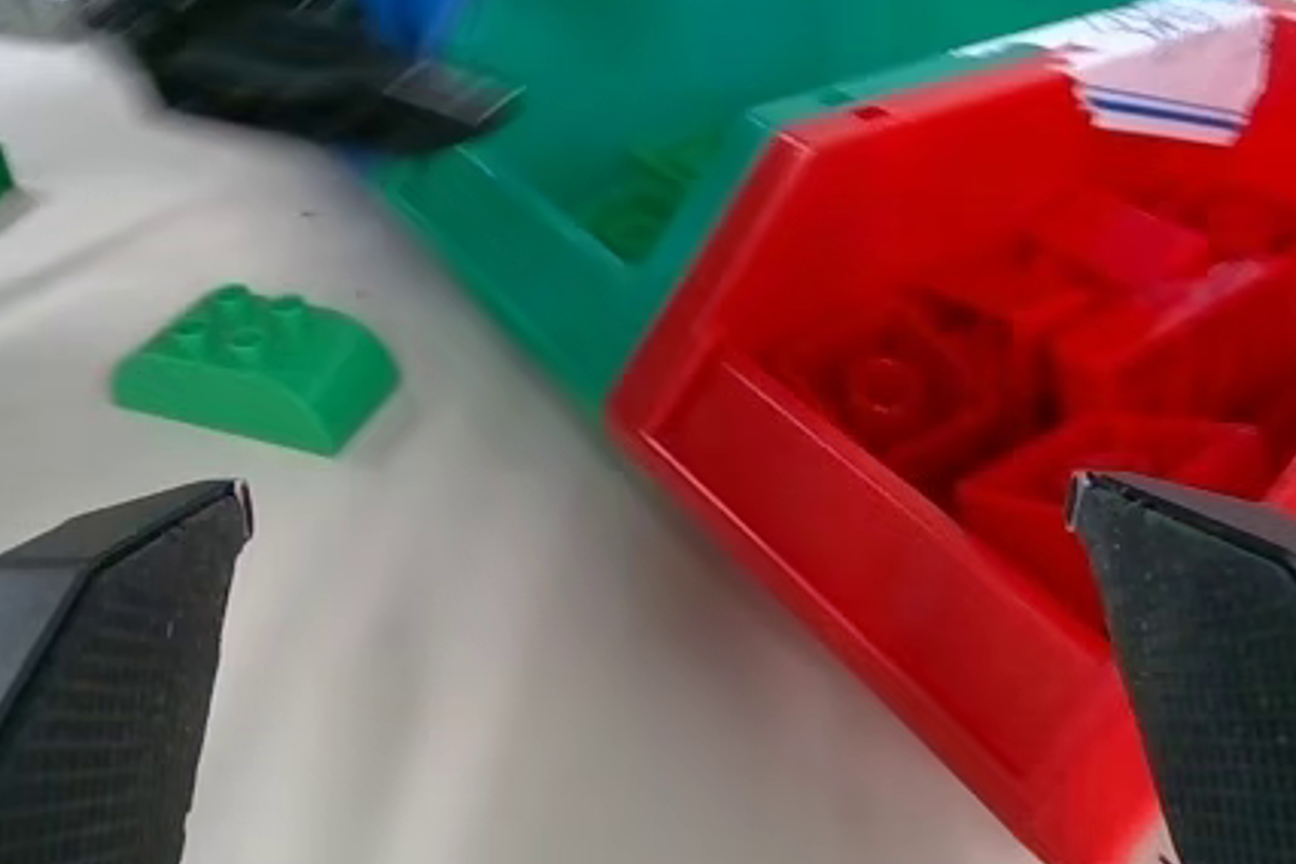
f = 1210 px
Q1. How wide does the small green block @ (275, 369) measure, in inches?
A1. About 1.3 inches.

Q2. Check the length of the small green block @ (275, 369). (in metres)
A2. It measures roughly 0.057 metres.

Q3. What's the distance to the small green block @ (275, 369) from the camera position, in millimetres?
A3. I'd say 272 millimetres.

